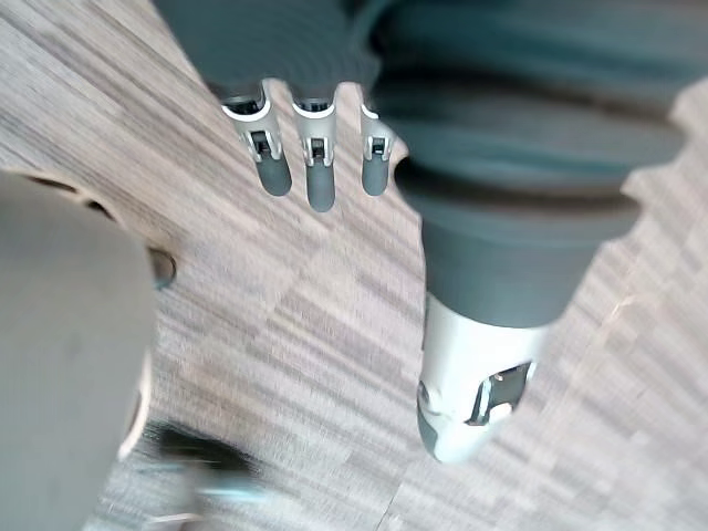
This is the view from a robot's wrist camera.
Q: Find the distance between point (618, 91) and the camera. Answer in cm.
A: Around 6.5 centimeters
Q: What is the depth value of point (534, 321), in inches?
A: Around 4.3 inches
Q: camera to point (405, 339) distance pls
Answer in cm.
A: Around 67.3 centimeters
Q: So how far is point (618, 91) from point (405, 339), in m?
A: Around 0.630 meters
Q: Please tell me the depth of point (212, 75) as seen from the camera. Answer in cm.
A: Around 8.8 centimeters
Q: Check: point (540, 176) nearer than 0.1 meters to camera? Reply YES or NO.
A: YES
